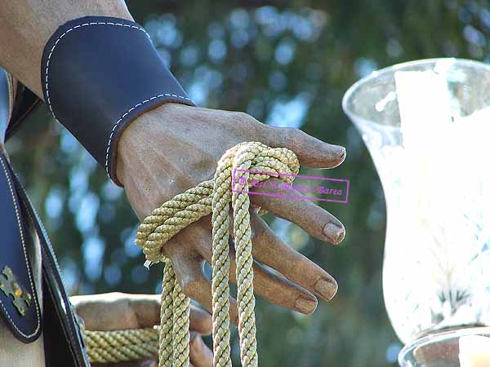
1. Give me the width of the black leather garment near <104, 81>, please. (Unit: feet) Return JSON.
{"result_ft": 0.3}
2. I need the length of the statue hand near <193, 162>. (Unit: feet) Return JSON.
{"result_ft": 0.6}
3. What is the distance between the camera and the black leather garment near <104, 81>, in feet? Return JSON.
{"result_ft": 4.1}
